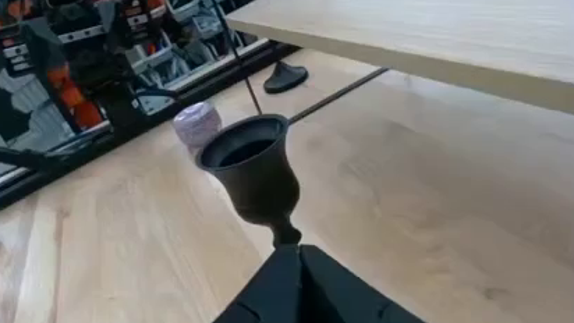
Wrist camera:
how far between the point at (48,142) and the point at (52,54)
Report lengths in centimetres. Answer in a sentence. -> The direct distance between the point at (48,142) and the point at (52,54) works out to 268.4 cm.
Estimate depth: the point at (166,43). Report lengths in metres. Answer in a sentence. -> The distance from the camera to the point at (166,43) is 2.336 m.
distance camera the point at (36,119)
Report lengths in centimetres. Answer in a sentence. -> The range from the camera to the point at (36,119) is 268.9 cm.
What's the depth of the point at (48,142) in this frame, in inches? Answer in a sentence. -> Looking through the camera, the point at (48,142) is about 112.0 in away.
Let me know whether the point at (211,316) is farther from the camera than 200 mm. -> yes
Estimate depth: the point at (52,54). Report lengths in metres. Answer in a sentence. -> The estimated depth of the point at (52,54) from the camera is 0.500 m.
